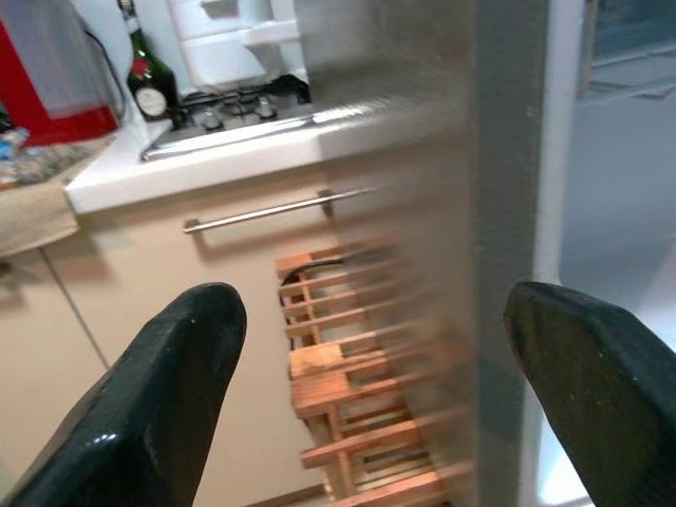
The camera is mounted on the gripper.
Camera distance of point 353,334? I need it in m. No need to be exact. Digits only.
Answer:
0.47
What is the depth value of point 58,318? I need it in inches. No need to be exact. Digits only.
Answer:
24
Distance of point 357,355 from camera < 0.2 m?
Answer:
no
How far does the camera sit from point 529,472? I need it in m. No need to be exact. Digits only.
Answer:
0.20
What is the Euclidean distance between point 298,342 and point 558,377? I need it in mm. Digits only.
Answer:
431
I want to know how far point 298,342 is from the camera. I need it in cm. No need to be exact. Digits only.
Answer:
50
